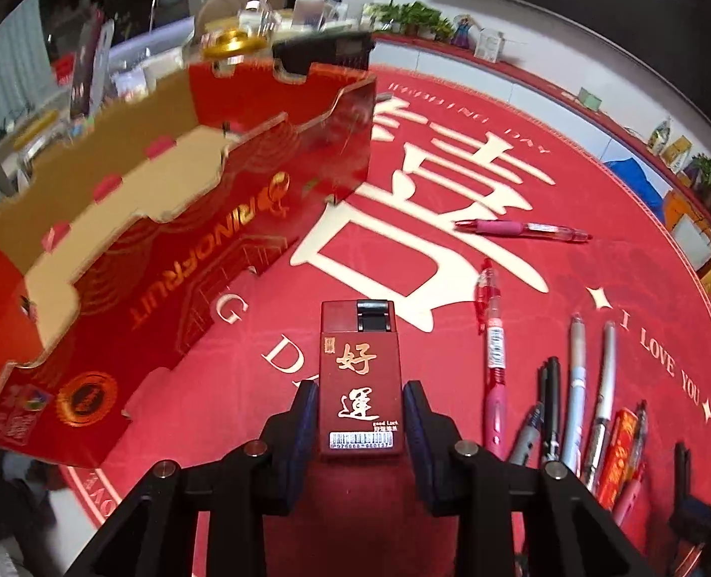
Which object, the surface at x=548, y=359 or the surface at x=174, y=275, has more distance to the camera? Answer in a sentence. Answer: Of the surface at x=548, y=359 and the surface at x=174, y=275, the one sitting further away is the surface at x=548, y=359.
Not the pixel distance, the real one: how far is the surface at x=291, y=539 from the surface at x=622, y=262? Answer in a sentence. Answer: The actual distance between the surface at x=291, y=539 and the surface at x=622, y=262 is close to 34.1 centimeters.
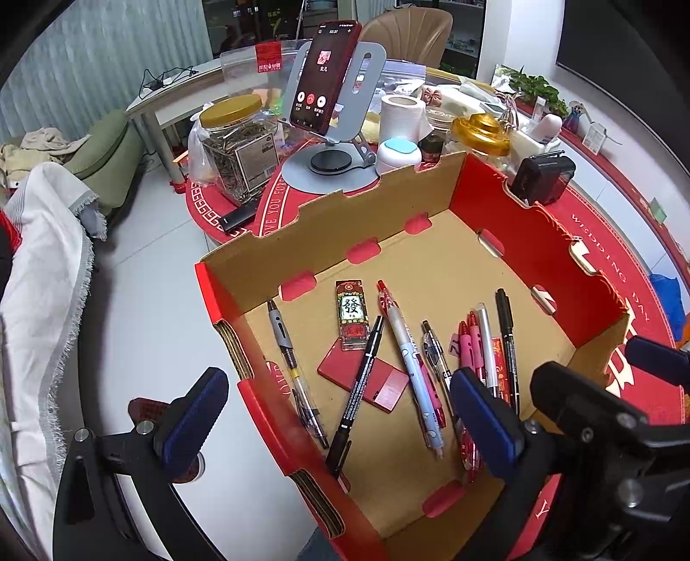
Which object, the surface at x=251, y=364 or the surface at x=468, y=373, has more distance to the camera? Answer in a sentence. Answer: Of the surface at x=251, y=364 and the surface at x=468, y=373, the one sitting further away is the surface at x=251, y=364.
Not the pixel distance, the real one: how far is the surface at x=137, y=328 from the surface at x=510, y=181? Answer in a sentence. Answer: The actual distance between the surface at x=137, y=328 and the surface at x=510, y=181 is close to 109.0 centimeters.
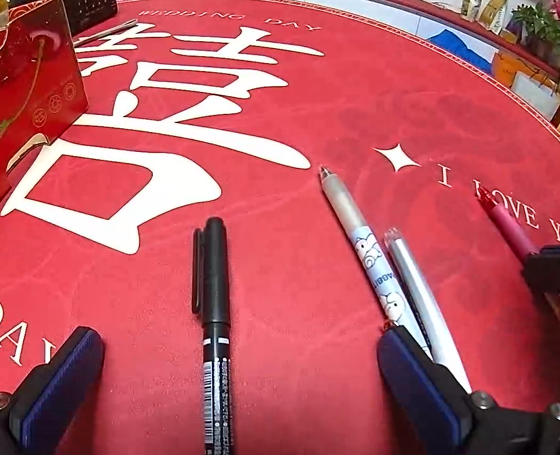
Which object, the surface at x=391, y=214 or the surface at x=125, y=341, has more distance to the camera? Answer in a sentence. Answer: Of the surface at x=391, y=214 and the surface at x=125, y=341, the one sitting further away is the surface at x=391, y=214.
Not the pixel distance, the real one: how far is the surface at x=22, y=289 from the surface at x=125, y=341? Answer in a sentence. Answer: The actual distance between the surface at x=22, y=289 and the surface at x=125, y=341 is close to 6.0 centimeters.
